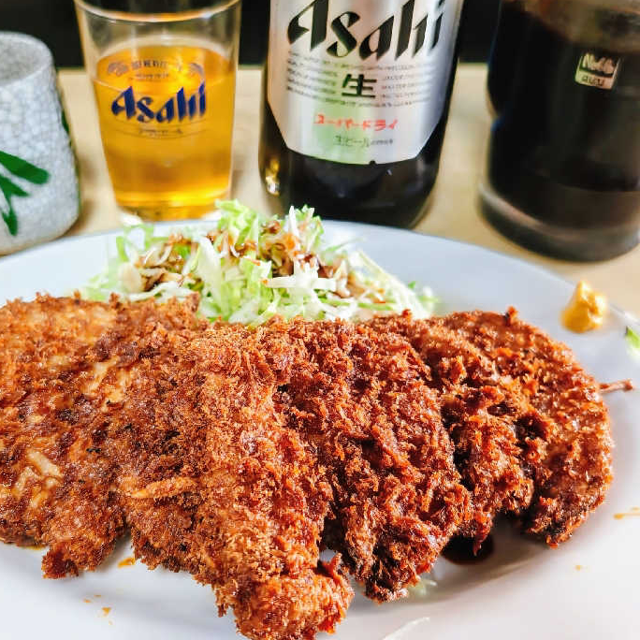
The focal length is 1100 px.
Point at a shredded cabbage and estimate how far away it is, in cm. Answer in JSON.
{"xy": [255, 270], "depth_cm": 38.8}
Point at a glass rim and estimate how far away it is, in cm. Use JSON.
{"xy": [158, 16], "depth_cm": 41.6}
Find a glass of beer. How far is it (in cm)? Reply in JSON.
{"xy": [163, 81], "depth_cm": 41.1}
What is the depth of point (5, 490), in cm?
31.6
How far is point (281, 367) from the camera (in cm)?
32.6
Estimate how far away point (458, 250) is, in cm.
40.1
